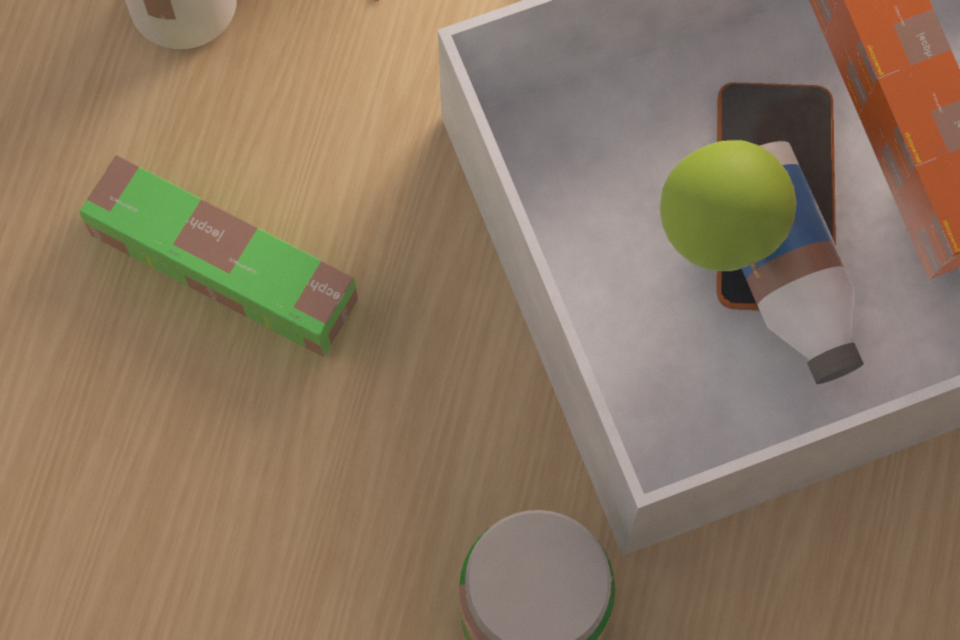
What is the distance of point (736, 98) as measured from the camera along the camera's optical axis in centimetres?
124.8

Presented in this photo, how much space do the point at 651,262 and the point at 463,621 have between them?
260 mm

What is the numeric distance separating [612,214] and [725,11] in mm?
149

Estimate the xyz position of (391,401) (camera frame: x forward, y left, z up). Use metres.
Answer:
(1.196, 0.053, -0.049)

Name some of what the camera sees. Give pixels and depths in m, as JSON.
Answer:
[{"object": "box", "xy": [220, 255], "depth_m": 1.182}]

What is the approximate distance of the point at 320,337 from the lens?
1.171 meters

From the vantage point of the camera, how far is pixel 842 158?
1.244 m

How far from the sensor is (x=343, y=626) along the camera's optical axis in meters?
1.152

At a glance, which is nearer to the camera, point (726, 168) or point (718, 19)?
point (726, 168)

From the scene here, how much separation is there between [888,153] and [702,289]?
15.0 centimetres

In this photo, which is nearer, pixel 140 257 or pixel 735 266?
pixel 735 266

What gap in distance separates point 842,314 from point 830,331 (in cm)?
1.2

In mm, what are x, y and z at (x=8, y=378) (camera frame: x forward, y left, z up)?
(1200, 283, -35)

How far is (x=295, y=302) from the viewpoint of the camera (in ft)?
3.847

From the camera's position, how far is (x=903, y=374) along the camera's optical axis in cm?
119.8

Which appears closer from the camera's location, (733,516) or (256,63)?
(733,516)

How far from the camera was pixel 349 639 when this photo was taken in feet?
3.772

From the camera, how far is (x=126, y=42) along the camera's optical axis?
50.10 inches
